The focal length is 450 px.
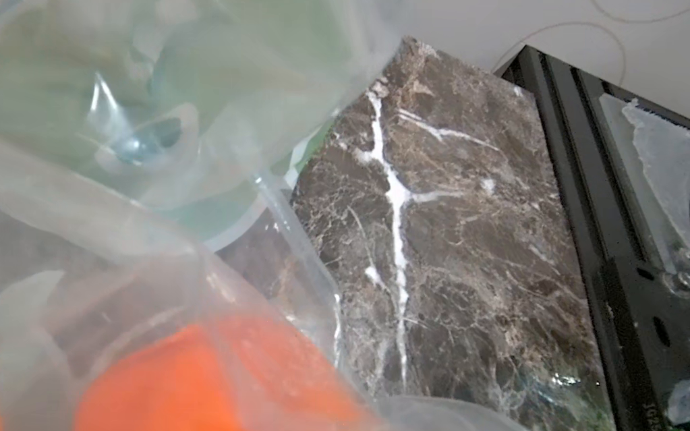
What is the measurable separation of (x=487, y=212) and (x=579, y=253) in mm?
57

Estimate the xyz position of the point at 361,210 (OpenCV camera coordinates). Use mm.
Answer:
(6, -1, 233)

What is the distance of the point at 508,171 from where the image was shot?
0.315m

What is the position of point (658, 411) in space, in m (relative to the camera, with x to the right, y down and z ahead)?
(0.130, 0.081, 0.224)

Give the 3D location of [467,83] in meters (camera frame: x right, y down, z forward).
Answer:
(0.080, -0.085, 0.365)

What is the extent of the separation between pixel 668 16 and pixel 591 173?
0.160 meters

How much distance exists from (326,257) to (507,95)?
0.231m

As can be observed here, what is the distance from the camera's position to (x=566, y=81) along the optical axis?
0.433 metres

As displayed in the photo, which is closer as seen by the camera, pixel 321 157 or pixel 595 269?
pixel 321 157

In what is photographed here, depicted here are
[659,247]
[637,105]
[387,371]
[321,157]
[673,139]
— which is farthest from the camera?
[637,105]

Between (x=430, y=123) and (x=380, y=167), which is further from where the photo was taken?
(x=430, y=123)

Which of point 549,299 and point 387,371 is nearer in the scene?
point 387,371

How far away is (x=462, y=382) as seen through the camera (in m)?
0.197

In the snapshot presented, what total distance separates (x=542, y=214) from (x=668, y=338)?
83mm

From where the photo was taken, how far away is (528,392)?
0.691ft

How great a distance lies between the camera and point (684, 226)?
344 millimetres

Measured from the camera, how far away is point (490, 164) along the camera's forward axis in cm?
31.1

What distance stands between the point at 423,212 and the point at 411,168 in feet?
0.099

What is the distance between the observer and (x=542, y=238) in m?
0.287

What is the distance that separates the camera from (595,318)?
10.30 inches

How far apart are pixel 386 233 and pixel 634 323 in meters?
0.126

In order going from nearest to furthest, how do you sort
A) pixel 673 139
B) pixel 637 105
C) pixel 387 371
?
pixel 387 371
pixel 673 139
pixel 637 105

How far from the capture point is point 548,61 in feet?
1.463
